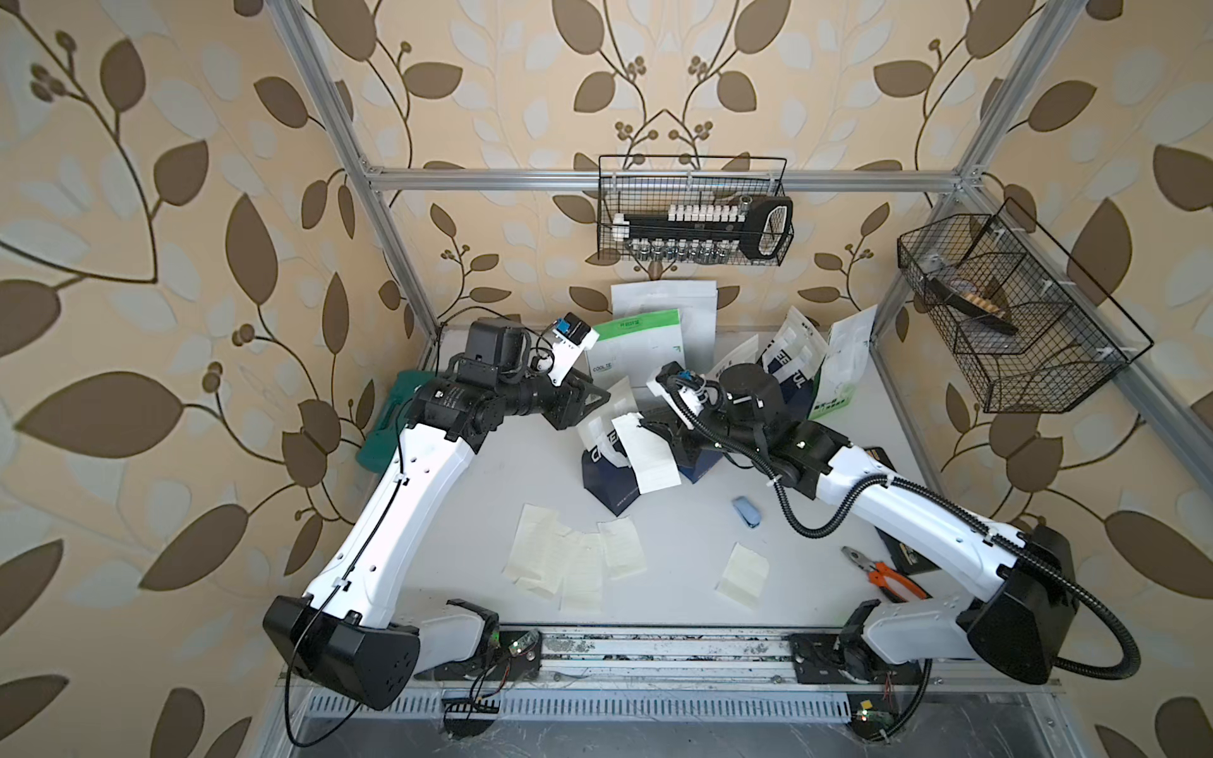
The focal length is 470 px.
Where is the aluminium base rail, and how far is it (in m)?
(625, 655), 0.765 m
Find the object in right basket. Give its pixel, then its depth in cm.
(966, 297), 76.0 cm
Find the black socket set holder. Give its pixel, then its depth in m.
(758, 227), 0.850 m
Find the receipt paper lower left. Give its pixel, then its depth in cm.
(582, 587), 82.9 cm
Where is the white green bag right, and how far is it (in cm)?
(844, 365), 93.5 cm
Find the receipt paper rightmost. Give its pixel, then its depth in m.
(743, 580), 0.842 m
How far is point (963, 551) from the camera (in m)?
0.435
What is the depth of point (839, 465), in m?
0.522
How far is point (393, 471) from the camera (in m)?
0.451
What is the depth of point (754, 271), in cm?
111.5
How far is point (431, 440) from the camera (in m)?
0.467
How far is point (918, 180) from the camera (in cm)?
92.4
